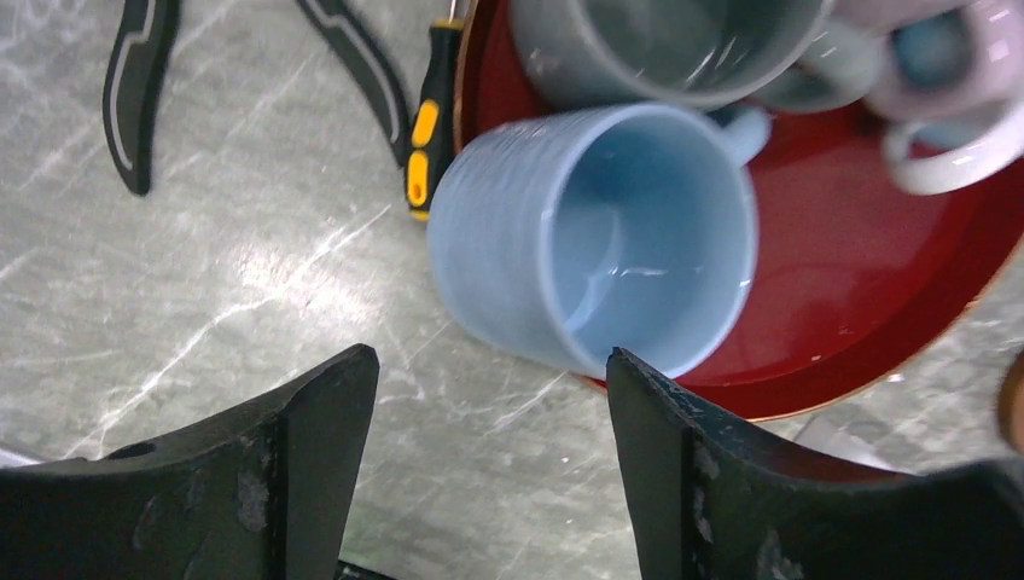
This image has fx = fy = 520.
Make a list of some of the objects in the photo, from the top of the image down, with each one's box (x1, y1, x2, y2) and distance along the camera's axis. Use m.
1. red round tray: [455, 0, 1024, 419]; 0.288 m
2. yellow black screwdriver: [406, 0, 464, 221]; 0.223 m
3. gray mug: [510, 0, 883, 112]; 0.162 m
4. black handled pliers: [103, 0, 411, 196]; 0.212 m
5. pink mug: [865, 0, 1024, 121]; 0.180 m
6. white mug: [882, 95, 1024, 196]; 0.187 m
7. light blue mug: [427, 103, 770, 378]; 0.249 m

